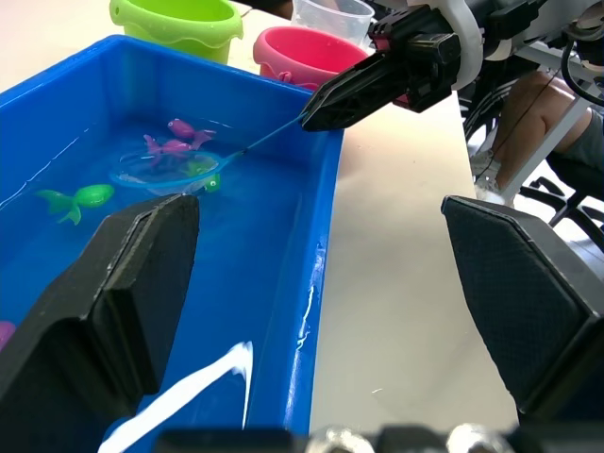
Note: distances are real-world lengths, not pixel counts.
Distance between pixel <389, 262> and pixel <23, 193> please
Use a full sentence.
The segment joining pixel <389, 262> and pixel <23, 193> has a length of 10.0 inches.
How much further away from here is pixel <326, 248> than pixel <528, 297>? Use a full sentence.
Subtracting the depth of pixel <528, 297> from that of pixel <326, 248> gives 4.6 inches.
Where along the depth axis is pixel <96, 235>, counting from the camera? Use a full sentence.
The z-distance from the camera to pixel <96, 235> is 2.6 inches.
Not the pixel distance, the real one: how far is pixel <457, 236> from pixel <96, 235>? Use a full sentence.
Pixel <457, 236> and pixel <96, 235> sit about 3.2 inches from each other.
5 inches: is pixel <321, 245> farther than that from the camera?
yes
